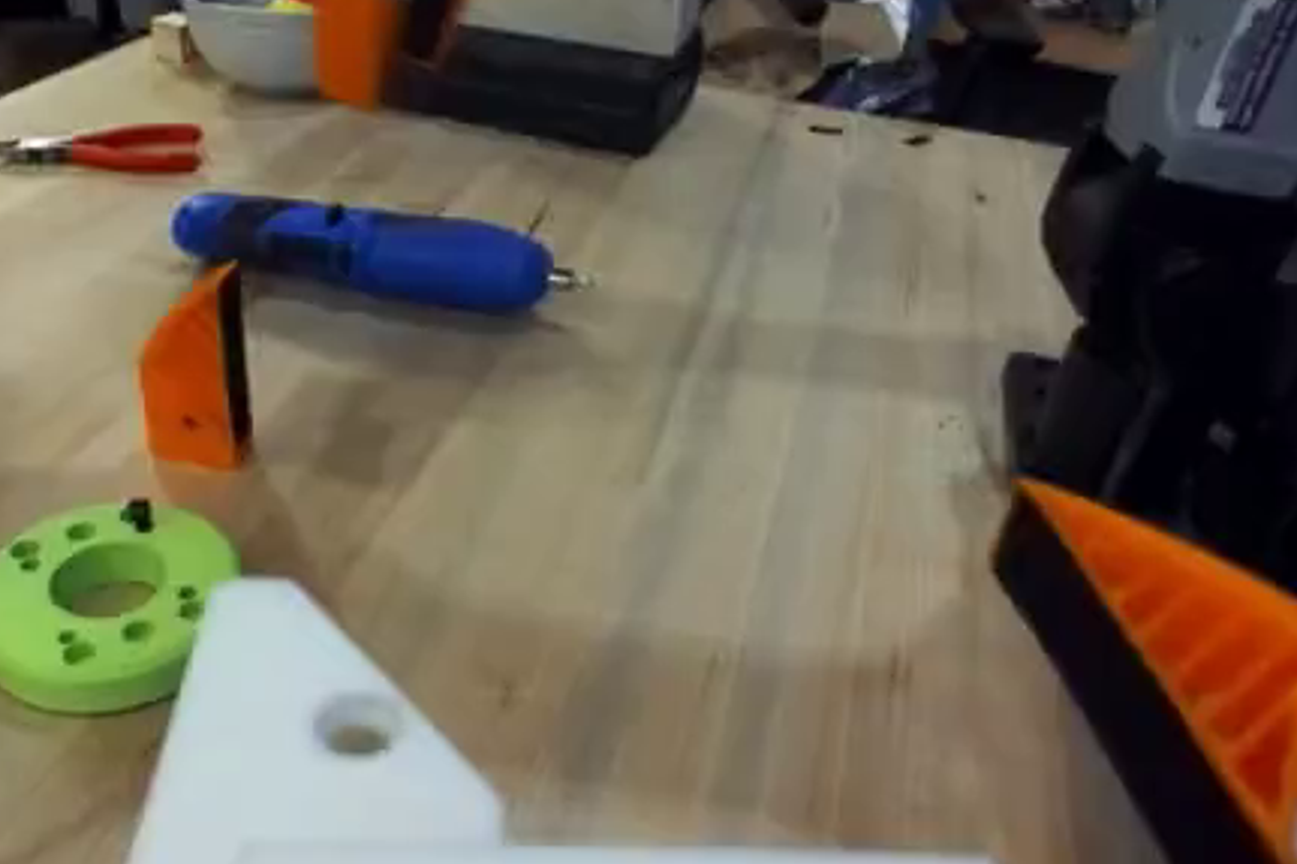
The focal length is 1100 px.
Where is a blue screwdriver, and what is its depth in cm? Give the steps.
Pixel: (416, 257)
Opposite edges: (176, 223), (584, 281)
Span in the image = sqrt((584 - 176)^2 + (281 - 223)^2) = 412 px
True span: about 22.3 cm
Distance from the camera = focal length * true span / span in the image = 1100 * 22.3 / 412 = 59.5 cm
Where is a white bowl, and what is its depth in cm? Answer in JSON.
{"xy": [254, 43], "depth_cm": 79.4}
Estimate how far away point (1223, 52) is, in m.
0.357
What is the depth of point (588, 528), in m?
0.446
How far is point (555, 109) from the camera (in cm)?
78.9
